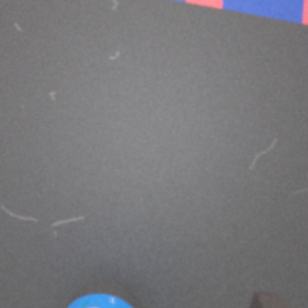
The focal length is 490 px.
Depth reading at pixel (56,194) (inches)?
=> 10.8
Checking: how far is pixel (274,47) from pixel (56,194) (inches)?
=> 5.5
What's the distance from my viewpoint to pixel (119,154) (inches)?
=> 10.6
